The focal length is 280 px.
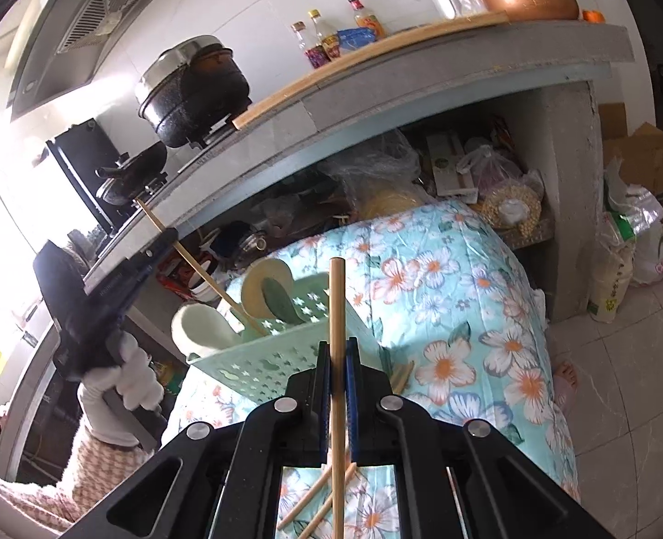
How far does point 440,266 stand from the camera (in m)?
0.36

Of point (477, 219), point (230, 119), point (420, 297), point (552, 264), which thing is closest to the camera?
point (420, 297)

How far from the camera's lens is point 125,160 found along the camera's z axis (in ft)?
2.41

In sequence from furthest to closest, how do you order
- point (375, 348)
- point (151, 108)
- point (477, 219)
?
1. point (151, 108)
2. point (477, 219)
3. point (375, 348)

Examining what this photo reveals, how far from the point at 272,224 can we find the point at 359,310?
2.124 feet

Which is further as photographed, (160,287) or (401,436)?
(160,287)

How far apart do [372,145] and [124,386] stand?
22.34 inches

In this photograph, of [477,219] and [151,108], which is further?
[151,108]

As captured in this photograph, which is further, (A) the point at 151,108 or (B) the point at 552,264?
(B) the point at 552,264

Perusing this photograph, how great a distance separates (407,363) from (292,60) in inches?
36.93

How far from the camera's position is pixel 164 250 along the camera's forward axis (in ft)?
0.82

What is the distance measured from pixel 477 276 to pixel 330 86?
321mm

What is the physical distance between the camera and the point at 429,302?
33.4 centimetres

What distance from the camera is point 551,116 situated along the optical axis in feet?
1.06

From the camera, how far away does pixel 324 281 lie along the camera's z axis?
25.8cm

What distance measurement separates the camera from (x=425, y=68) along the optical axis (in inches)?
11.63

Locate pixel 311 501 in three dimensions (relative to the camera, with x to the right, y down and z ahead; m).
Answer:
(-0.022, 0.243, 0.224)

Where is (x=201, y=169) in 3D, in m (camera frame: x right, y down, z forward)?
(-0.229, -0.178, 0.444)

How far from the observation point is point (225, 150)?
418mm

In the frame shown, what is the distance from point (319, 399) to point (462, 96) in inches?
17.25

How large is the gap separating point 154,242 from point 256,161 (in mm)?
242

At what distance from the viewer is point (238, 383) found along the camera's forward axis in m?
0.30

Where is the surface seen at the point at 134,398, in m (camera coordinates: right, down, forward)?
(-0.185, 0.118, 0.197)
